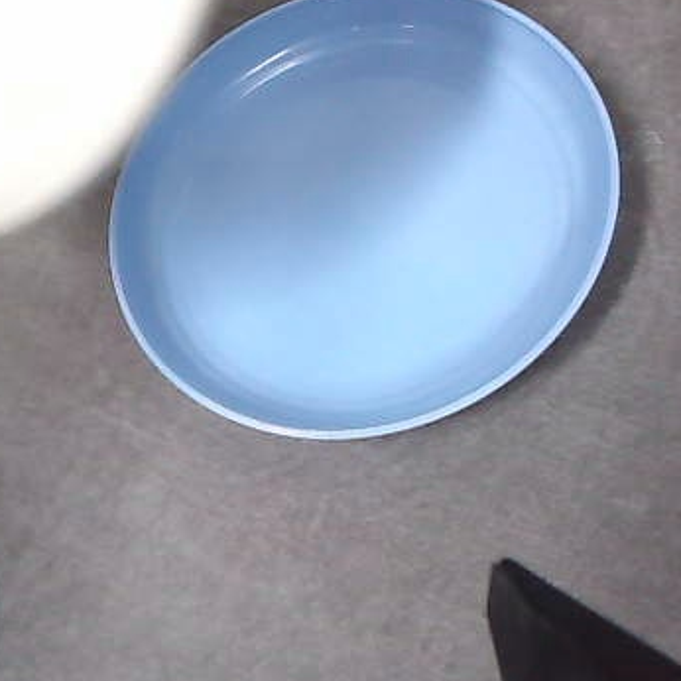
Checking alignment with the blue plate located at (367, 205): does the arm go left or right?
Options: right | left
right
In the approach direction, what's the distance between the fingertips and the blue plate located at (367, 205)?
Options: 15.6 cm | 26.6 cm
26.6 cm
